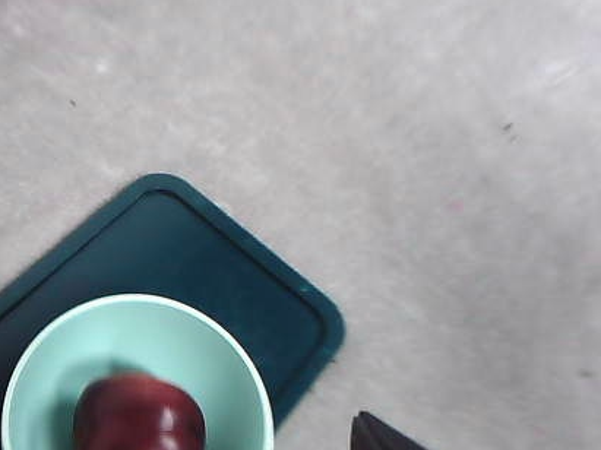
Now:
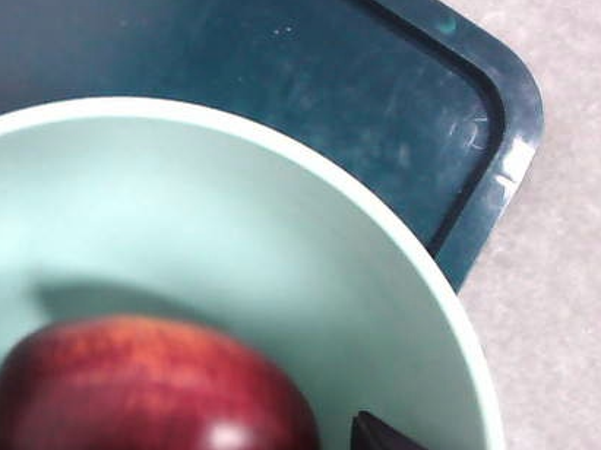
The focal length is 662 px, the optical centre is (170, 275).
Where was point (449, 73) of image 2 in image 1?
[304, 309]
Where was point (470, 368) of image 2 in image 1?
[266, 414]
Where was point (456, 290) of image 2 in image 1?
[293, 408]
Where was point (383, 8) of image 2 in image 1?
[277, 275]
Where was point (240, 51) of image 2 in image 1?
[207, 284]
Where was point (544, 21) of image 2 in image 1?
[356, 291]
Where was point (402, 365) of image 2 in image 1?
[246, 416]
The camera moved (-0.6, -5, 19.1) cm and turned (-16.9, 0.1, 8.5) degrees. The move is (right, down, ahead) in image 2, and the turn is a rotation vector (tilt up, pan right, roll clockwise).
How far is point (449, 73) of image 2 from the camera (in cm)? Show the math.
Same point in image 1: (304, 309)
Lens distortion: small
Without the rotation = (304, 309) rotated by (16.9, -0.1, -8.5) degrees = (296, 90)
Disparity in x = 296 - 449 = -153 px
Pixels from centre = 296 - 170 = 126 px
Depth = (focal length * move right - pixels from centre * move ahead) / disparity = (662 * (-0.6) - 126 * 19.1) / (-153) = (-397.2 - 2406.6) / (-153) = -2803.8 / (-153) = 18.3 cm
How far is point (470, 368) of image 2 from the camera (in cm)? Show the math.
Same point in image 1: (266, 414)
Lens distortion: small
Without the rotation = (266, 414) rotated by (16.9, -0.1, -8.5) degrees = (268, 202)
Disparity in x = 268 - 470 = -202 px
Pixels from centre = 268 - 170 = 98 px
Depth = (focal length * move right - pixels from centre * move ahead) / disparity = (662 * (-0.6) - 98 * 19.1) / (-202) = (-397.2 - 1871.8) / (-202) = -2269 / (-202) = 11.2 cm
